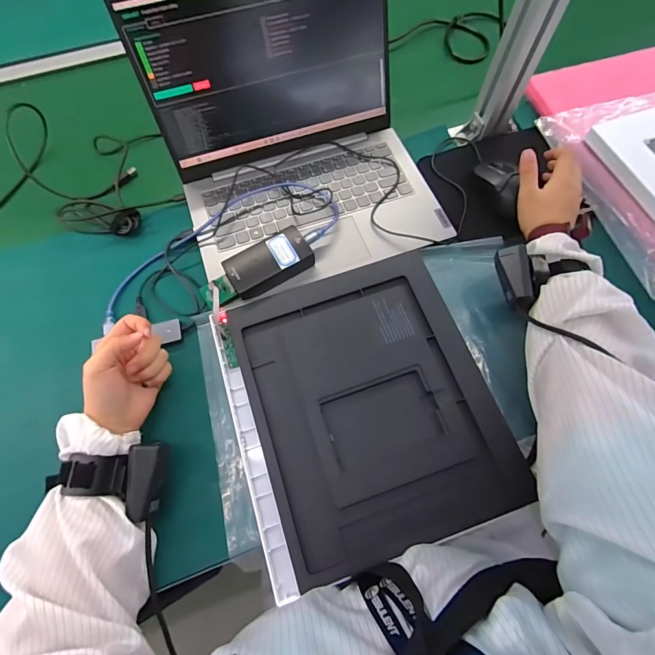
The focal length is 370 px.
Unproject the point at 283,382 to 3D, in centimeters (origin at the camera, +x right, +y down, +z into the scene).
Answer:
(-4.9, 6.1, 40.6)

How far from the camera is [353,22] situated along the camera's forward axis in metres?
0.473

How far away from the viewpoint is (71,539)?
308 mm

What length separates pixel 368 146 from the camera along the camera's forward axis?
556mm

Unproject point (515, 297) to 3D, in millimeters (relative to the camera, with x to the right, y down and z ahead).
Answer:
(205, -33, 398)

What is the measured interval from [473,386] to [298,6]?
19.35 inches

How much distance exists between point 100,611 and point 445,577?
28.3cm

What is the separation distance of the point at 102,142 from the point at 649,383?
75.2cm

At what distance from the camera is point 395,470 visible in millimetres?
378

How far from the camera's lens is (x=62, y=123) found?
71.4cm

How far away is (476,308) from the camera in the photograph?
1.515 feet

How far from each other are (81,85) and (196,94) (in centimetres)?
41.6

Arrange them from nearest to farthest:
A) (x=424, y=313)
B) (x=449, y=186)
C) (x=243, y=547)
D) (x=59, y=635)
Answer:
(x=59, y=635) → (x=243, y=547) → (x=424, y=313) → (x=449, y=186)

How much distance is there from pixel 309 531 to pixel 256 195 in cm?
42.4

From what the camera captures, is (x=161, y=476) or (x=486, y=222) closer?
(x=161, y=476)

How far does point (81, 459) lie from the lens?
33.8 cm

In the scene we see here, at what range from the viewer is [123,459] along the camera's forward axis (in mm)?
354

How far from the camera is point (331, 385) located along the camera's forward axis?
39.8 centimetres

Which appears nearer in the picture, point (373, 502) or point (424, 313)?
point (373, 502)

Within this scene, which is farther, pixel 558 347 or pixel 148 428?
pixel 148 428

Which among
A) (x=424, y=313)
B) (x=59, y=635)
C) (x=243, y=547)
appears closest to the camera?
(x=59, y=635)

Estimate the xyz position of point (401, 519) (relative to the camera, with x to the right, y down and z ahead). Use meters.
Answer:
(0.073, 0.190, 0.362)

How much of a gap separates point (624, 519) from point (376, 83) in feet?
1.860
